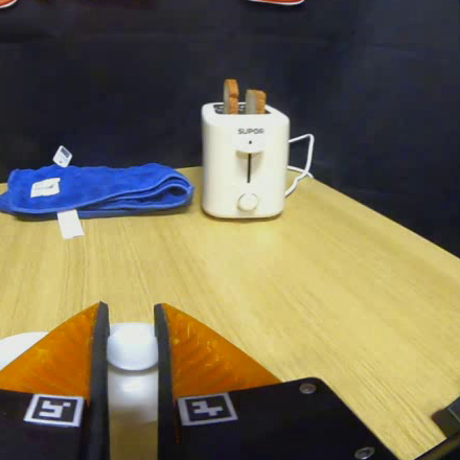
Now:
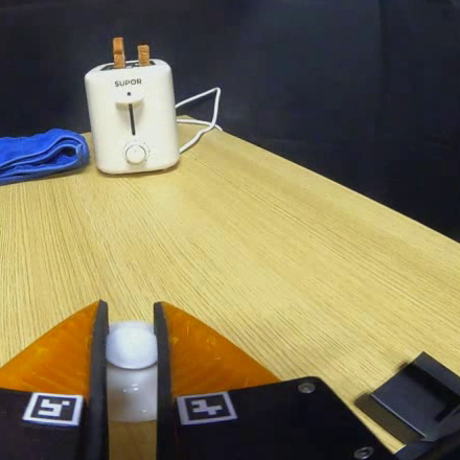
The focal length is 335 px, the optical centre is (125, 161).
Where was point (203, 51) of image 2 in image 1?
[302, 97]
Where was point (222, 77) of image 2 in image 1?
[316, 124]
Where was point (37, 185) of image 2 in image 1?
[142, 222]
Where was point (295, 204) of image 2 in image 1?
[393, 262]
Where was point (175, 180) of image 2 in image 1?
[280, 228]
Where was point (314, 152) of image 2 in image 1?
[393, 203]
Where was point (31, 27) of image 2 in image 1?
[141, 57]
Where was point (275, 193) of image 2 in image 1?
[375, 250]
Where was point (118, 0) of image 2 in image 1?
[227, 38]
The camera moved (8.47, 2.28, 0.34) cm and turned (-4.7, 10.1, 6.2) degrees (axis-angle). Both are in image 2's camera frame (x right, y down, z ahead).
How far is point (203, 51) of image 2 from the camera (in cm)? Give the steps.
In image 1: (302, 97)
Lens distortion: too large to triangulate
Estimated depth ≈ 75.7 cm
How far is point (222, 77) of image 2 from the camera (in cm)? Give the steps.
In image 1: (316, 124)
Lens distortion: too large to triangulate
Estimated depth ≈ 80.0 cm
